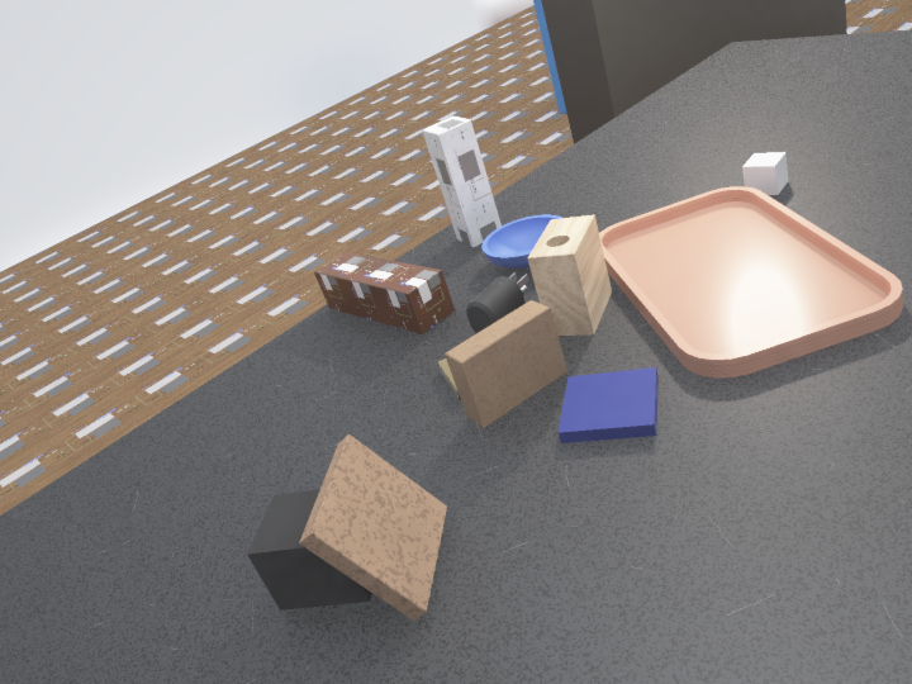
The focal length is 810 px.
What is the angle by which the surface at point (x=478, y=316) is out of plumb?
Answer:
0 deg.
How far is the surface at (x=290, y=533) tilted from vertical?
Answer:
90 deg.
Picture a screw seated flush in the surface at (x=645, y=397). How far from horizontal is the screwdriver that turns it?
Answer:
90 deg.
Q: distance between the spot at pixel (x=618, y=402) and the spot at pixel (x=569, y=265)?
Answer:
11.9 cm.
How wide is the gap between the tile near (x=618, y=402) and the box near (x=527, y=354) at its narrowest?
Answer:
1.6 cm.
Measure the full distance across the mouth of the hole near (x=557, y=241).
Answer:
1.8 cm.
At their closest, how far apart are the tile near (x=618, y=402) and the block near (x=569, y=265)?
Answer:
6.6 cm.
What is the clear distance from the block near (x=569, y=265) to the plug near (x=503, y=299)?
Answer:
2.8 cm.
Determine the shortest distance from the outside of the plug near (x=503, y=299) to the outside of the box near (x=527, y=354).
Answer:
6.0 cm.
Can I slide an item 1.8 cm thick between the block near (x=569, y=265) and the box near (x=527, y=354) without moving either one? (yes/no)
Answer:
Yes.
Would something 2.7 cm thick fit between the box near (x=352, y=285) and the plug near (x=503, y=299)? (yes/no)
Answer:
Yes.
